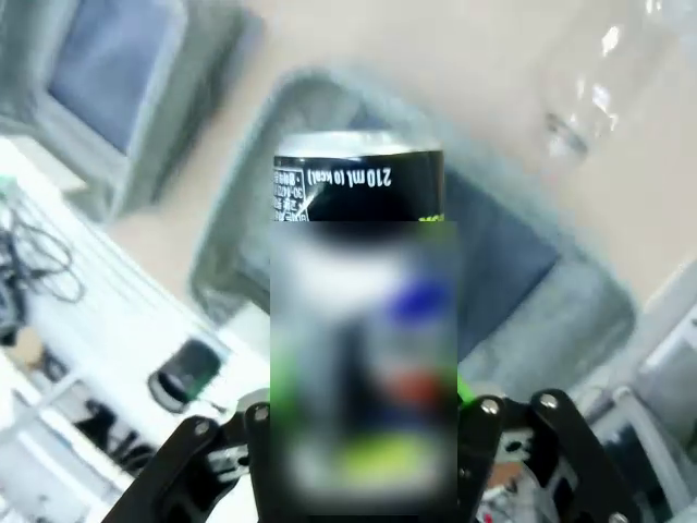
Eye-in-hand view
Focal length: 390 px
sensor-to-spot at (616, 351) distance: 217 millimetres.
camera range to the spot at (321, 161): 96 millimetres.
true distance the spot at (68, 35) to the spot at (523, 90): 487 millimetres.
the spot at (523, 90) vs the spot at (475, 315) nearer camera: The spot at (523, 90).
the spot at (597, 341) camera range: 241 millimetres.
